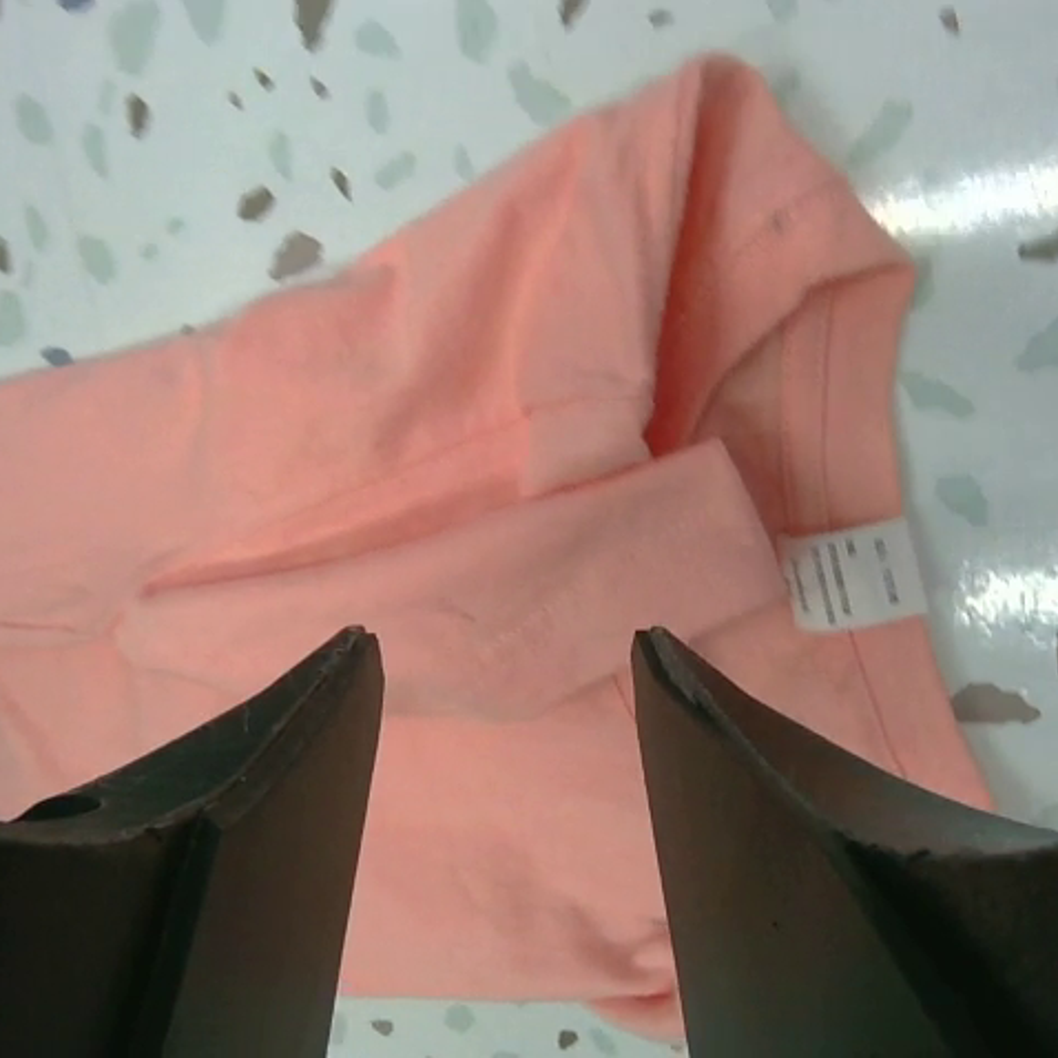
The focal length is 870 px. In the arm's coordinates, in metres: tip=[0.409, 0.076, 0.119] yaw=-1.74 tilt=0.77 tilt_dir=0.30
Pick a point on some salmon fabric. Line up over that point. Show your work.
Salmon fabric: pixel (516, 443)
Spot straight below the gripper: (642, 544)
Error right in the image ≈ -0.041 m
Error up in the image ≈ 0.024 m
Image right, in the arm's axes = (cos(yaw), sin(yaw)) = (cos(-1.74), sin(-1.74)) = (-0.168, -0.986)
Image up, in the arm's axes = (-sin(yaw), cos(yaw)) = (0.986, -0.168)
Move = error right × image right + error up × image up = -0.041 × (-0.168, -0.986) + 0.024 × (0.986, -0.168) = (0.031, 0.036) m
Target = tip + move = (0.409, 0.076) + (0.031, 0.036) = (0.440, 0.112) m
Distance to move = √(0.031² + 0.036²) = 0.048 m
Lined up before the move (within 0.02 m)? 0.048 ≥ 0.02, so no
